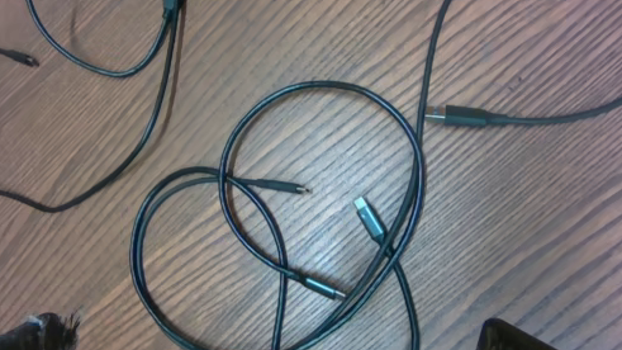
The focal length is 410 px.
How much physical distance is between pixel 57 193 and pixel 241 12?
227mm

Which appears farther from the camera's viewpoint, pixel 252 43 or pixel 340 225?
pixel 252 43

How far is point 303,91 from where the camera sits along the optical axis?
0.312 m

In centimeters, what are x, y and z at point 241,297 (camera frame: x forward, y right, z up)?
(30.0, -5.2, -9.1)

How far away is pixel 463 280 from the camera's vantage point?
27.0 cm

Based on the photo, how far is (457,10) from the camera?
0.294 metres

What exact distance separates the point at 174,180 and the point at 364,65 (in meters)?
0.172

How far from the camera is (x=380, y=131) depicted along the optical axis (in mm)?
294

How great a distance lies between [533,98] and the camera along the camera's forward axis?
276mm

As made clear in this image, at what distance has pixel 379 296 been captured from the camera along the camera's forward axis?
0.280 metres

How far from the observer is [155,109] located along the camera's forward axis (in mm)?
335

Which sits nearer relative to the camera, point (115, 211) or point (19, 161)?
point (115, 211)

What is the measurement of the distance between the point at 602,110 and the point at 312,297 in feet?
0.718

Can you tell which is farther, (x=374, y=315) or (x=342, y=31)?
(x=342, y=31)

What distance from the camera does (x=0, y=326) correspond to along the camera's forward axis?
346 millimetres

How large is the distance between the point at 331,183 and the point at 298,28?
0.403 ft

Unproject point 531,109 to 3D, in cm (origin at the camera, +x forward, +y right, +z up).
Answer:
(27.5, 14.1, 4.2)

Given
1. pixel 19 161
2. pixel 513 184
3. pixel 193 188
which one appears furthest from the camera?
pixel 19 161

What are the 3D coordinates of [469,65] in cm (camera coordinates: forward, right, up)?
(28.8, 10.6, 7.4)

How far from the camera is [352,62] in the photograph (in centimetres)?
30.6

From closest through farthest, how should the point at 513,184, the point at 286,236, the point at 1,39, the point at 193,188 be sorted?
the point at 513,184 → the point at 286,236 → the point at 193,188 → the point at 1,39

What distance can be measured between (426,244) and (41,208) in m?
0.328

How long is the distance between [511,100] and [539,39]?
4.3cm
